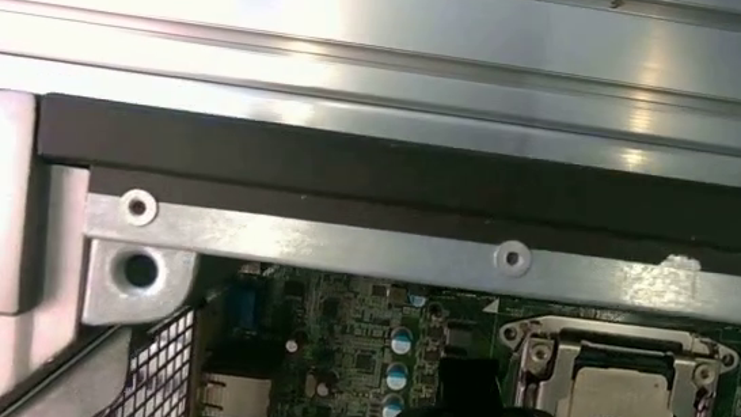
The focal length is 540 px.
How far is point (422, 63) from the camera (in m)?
0.244
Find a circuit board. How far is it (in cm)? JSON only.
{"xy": [354, 347], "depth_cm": 22.3}
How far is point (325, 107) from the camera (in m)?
0.241
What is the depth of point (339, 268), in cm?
7.2
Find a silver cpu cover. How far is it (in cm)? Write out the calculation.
Pixel: (580, 371)
Edges: (512, 371), (715, 392)
Span in pixels = sqrt((715 - 512)^2 + (392 - 371)^2) = 204 px
True span: about 8.6 cm
Depth = focal length * true span / span in pixels = 540 * 8.6 / 204 = 22.8 cm
